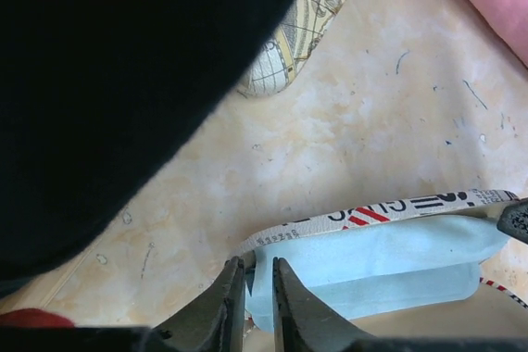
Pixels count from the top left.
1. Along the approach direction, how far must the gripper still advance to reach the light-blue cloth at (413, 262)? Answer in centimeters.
2.2 centimetres
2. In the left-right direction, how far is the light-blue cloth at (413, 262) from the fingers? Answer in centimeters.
7.9 centimetres to the right
